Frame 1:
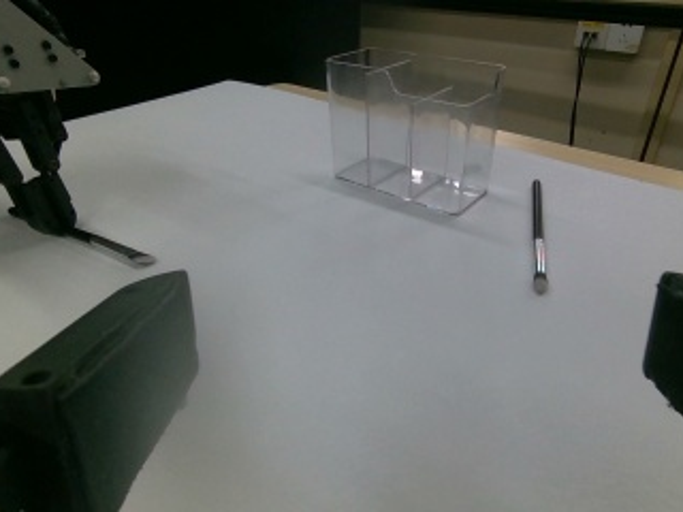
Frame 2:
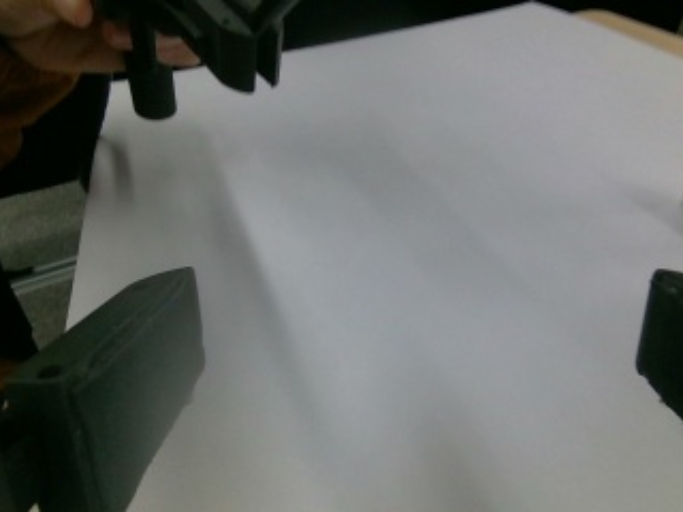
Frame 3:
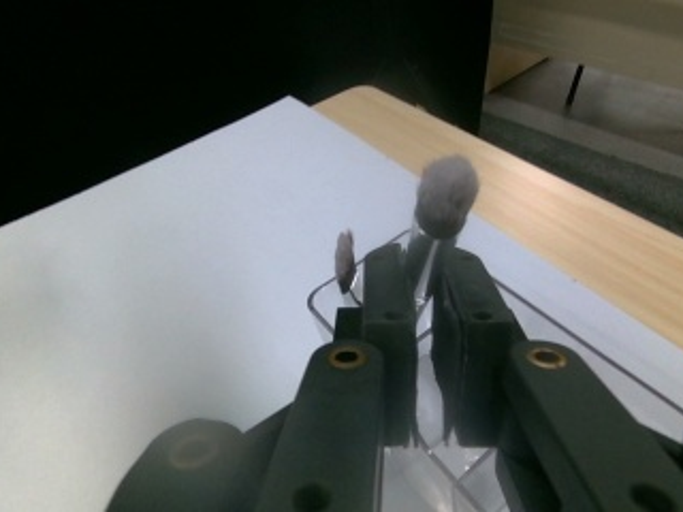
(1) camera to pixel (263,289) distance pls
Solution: 13.2 inches.
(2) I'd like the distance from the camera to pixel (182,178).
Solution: 18.2 inches.
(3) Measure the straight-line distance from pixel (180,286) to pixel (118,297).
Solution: 1.9 inches.
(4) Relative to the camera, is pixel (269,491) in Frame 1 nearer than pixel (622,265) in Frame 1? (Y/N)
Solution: Y.
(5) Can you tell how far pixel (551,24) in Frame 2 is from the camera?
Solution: 18.9 inches.
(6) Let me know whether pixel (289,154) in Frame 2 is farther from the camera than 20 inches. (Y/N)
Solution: N.
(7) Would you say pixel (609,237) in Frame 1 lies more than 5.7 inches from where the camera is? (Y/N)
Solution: Y.
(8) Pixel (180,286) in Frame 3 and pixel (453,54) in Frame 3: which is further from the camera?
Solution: Pixel (453,54) in Frame 3.
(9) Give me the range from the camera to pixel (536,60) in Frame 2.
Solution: 16.4 inches.
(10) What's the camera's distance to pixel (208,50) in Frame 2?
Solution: 7.0 inches.
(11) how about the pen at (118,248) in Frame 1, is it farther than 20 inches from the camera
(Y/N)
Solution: N.
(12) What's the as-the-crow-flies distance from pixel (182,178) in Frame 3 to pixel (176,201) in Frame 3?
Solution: 1.5 inches.
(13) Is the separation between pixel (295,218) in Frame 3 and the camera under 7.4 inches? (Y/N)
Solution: N.
